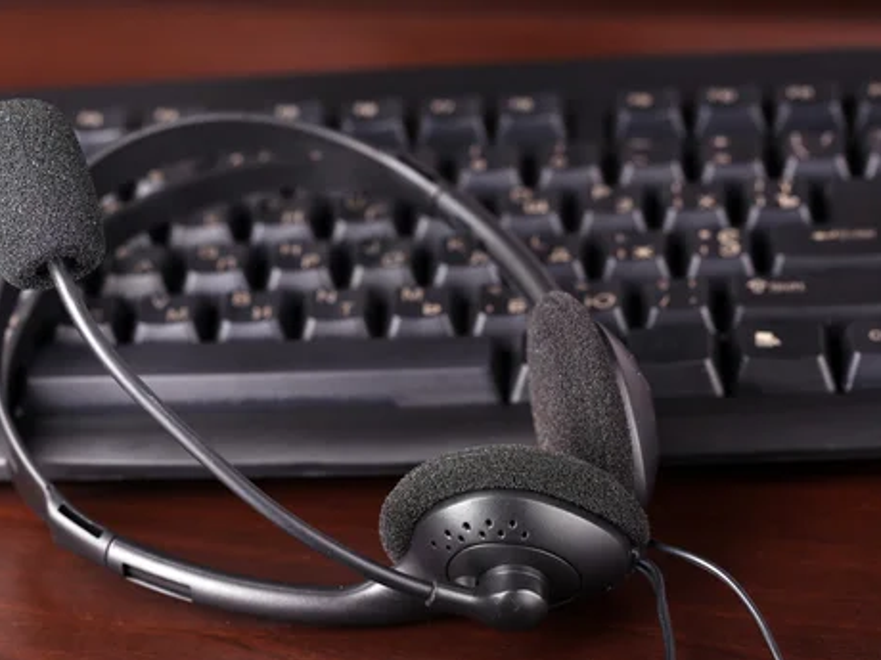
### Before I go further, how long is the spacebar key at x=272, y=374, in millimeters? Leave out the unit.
105

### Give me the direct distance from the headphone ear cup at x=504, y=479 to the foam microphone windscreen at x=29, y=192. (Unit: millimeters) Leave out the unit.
113

